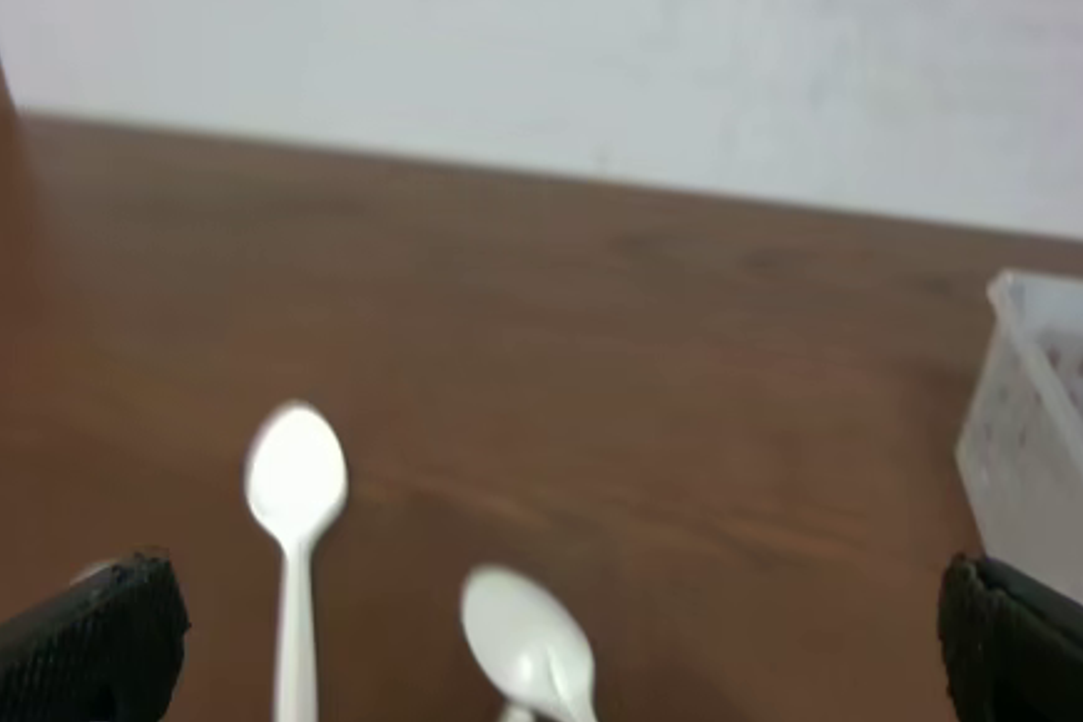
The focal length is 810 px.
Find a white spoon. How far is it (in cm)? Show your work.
Position in the image: (524, 633)
Opposite edges: (489, 676), (591, 655)
Size in the image = sqrt((591 - 489)**2 + (676 - 655)**2) = 104 px
Real size ~ 3.4 cm
Depth = focal length * real size / size in the image = 810 * 3.4 / 104 = 26.5 cm
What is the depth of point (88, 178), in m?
0.561
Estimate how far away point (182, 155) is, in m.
0.605
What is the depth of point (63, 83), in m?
0.638
